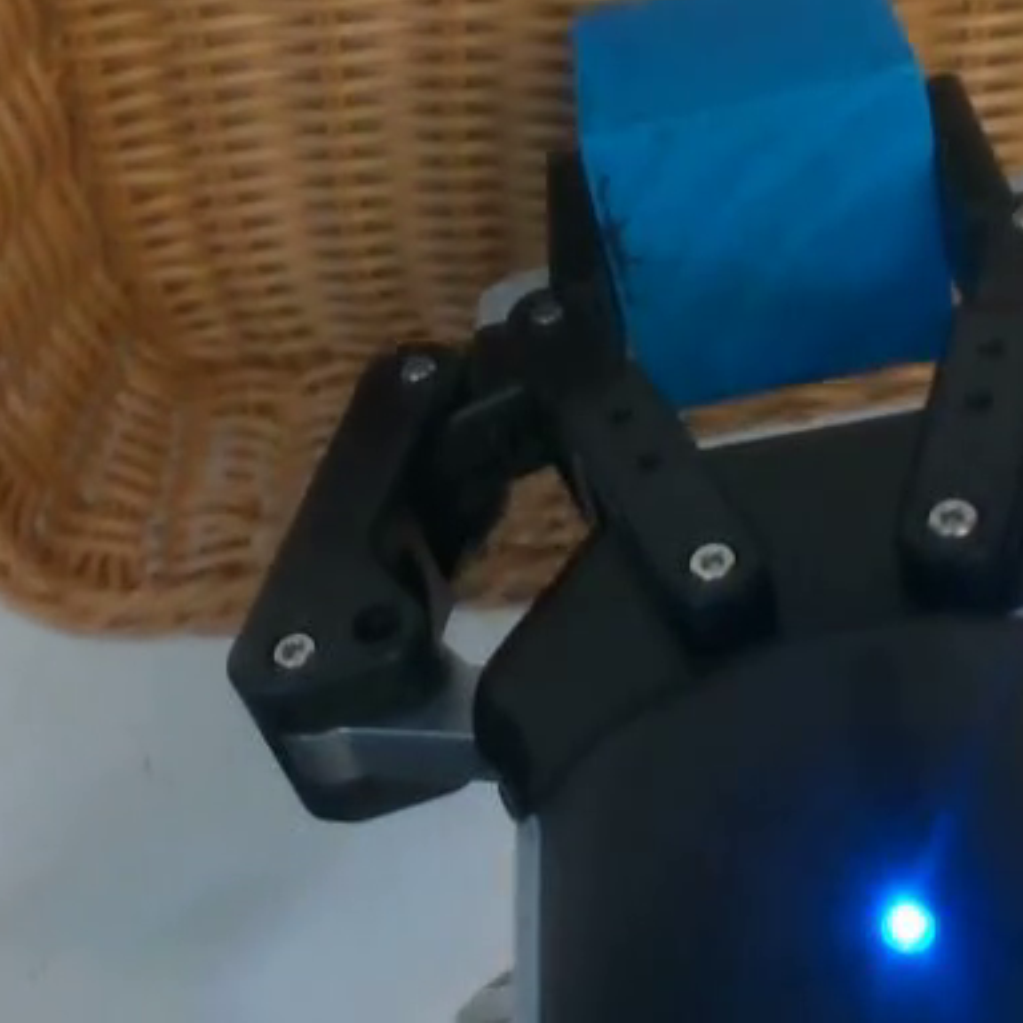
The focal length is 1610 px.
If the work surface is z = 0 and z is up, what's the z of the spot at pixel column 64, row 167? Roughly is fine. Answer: Its height is 19 millimetres.
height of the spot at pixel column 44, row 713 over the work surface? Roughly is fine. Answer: Its height is 0 millimetres.
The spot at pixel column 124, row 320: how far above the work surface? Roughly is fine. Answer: Its height is 16 millimetres.
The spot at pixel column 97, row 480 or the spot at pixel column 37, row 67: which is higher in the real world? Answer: It's the spot at pixel column 97, row 480.
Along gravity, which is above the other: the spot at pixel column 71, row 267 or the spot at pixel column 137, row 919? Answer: The spot at pixel column 71, row 267 is higher.
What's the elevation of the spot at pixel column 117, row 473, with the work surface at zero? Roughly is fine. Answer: Its height is 40 millimetres.
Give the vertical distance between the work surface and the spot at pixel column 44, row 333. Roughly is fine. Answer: It's 36 millimetres up.
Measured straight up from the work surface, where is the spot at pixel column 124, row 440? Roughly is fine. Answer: It's 33 millimetres up.
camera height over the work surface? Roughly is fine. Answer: It's 312 millimetres up.
